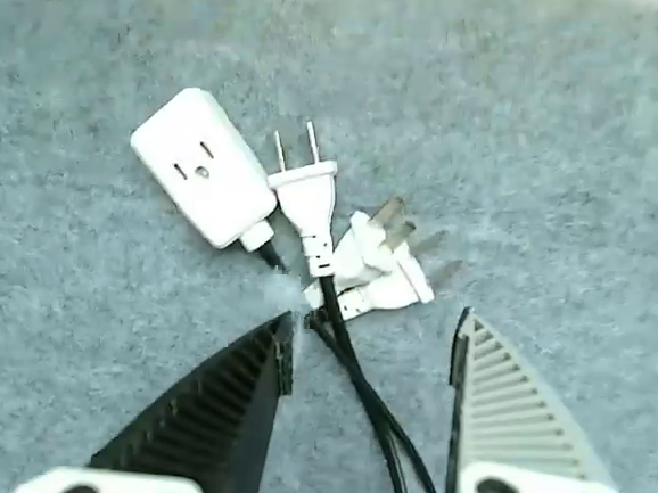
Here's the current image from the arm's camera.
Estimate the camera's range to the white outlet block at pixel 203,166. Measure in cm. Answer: 17.5
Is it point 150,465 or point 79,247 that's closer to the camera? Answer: point 150,465
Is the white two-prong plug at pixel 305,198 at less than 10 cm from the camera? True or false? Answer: False.
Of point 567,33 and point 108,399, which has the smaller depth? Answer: point 567,33
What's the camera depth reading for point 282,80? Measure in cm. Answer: 18.1
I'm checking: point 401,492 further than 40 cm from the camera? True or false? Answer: False.
